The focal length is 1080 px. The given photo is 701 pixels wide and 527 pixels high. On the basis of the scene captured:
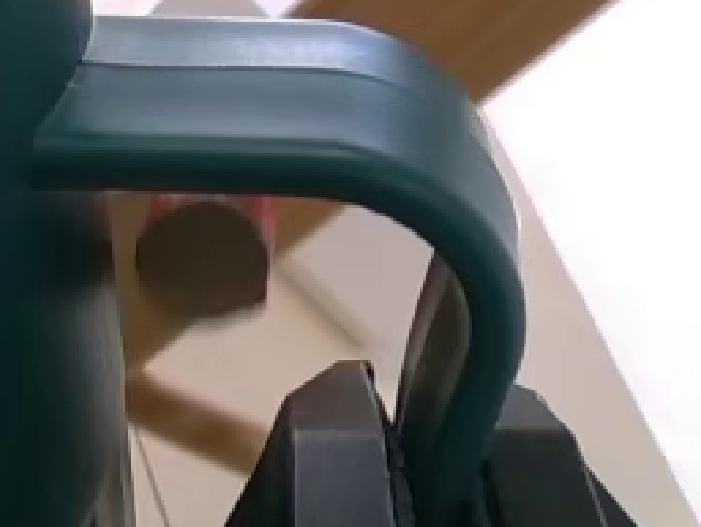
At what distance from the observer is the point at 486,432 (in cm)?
7.2

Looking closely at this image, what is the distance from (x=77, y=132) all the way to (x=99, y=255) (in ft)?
0.050

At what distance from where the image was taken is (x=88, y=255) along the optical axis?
0.242ft

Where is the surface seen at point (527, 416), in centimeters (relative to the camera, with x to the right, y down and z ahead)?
(1.2, 1.1, 7.8)

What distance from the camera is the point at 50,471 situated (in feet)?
0.243

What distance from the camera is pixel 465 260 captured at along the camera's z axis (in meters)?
0.065

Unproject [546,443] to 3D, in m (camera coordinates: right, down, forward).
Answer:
(0.013, 0.012, 0.075)

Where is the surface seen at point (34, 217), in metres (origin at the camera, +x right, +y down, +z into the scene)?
(-0.020, -0.003, 0.066)

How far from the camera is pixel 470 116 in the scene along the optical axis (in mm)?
75

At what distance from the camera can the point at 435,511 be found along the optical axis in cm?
7.4

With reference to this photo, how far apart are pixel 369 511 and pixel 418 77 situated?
28 mm

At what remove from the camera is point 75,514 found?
0.257ft

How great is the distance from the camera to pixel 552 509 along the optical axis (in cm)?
7.0

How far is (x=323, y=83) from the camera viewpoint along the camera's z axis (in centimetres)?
6.8
